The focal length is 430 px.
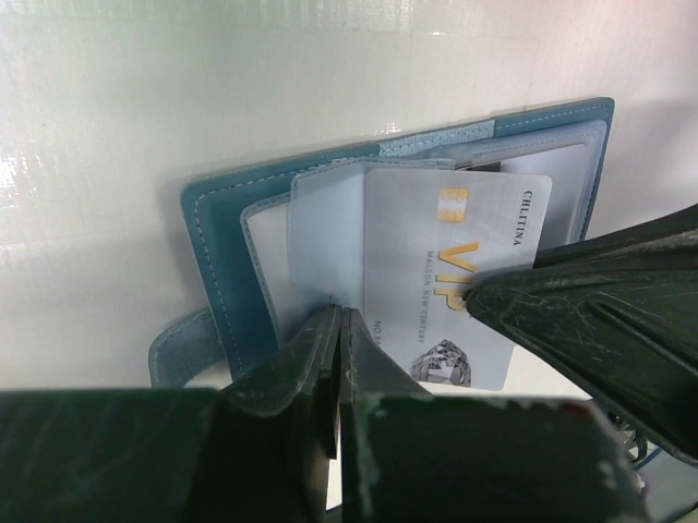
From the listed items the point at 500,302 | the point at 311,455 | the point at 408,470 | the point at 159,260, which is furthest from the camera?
the point at 500,302

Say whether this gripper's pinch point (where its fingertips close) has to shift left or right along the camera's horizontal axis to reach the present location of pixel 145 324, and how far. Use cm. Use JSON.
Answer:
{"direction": "left", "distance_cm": 5.5}

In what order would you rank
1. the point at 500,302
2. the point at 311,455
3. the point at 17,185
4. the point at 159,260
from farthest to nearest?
the point at 500,302 > the point at 159,260 > the point at 17,185 > the point at 311,455

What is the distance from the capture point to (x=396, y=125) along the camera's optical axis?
12.5cm

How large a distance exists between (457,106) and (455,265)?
50 mm

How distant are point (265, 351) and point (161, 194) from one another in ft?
0.193

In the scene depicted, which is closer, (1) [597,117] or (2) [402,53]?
(2) [402,53]

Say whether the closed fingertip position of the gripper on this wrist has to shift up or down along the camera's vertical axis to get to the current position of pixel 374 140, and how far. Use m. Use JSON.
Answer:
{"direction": "up", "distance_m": 0.053}

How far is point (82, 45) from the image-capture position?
0.086 metres

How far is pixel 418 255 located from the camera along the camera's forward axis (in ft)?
0.452

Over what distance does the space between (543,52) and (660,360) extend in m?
0.100

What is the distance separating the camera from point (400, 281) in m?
0.143

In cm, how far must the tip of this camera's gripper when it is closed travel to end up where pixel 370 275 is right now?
1.8

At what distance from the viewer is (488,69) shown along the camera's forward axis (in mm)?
129

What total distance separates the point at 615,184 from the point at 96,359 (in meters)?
0.206

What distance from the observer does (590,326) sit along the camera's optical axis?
0.420 ft

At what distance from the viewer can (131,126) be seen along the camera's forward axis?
9.7 centimetres

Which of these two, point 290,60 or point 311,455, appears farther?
point 290,60

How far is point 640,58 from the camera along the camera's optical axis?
15.3 centimetres

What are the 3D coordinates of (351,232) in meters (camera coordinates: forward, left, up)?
(0.132, 0.001, 0.010)

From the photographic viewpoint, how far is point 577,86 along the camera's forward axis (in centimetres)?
14.7

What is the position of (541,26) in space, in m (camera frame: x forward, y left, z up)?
(0.129, -0.058, 0.073)

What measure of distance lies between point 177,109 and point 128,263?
0.042m

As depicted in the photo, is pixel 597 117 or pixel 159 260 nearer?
pixel 159 260

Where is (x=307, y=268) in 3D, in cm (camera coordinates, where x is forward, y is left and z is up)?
(13.0, 1.4, -0.1)

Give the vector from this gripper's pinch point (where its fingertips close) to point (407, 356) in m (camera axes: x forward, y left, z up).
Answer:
(0.008, -0.024, -0.017)

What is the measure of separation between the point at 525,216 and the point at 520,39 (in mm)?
54
